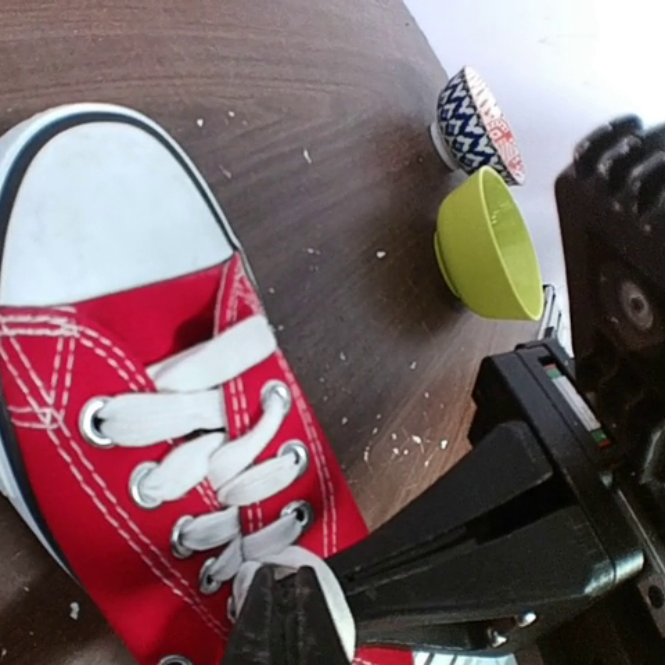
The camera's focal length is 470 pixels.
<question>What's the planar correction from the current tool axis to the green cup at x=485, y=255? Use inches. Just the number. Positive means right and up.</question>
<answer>[+4.8, +1.2]</answer>
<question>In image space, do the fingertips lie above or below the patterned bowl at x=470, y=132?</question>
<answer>Below.</answer>
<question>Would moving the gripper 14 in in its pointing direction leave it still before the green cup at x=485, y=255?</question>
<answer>No.</answer>
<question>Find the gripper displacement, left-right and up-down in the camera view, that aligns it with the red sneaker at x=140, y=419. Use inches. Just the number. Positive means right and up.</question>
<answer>[-1.1, +1.5]</answer>
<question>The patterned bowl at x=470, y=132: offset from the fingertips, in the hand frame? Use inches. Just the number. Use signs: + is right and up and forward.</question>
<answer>[+5.6, +4.2, +11.7]</answer>
